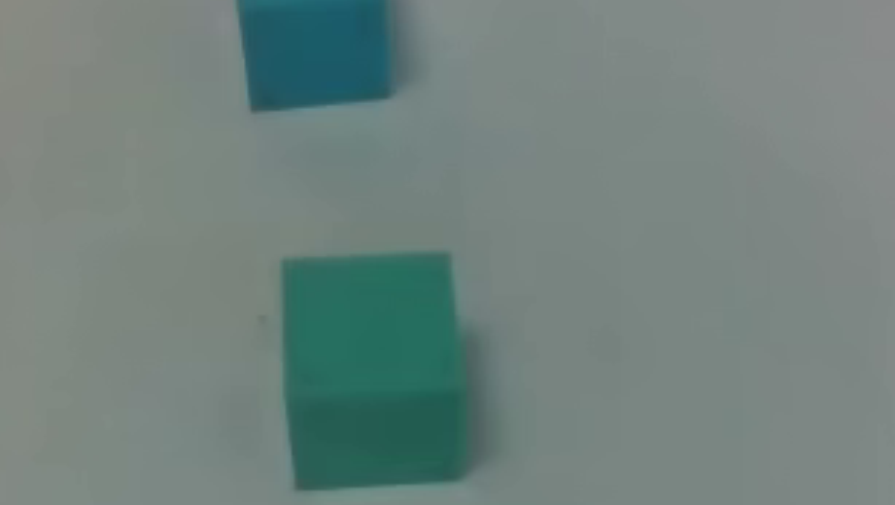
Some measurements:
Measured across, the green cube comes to 40 millimetres.
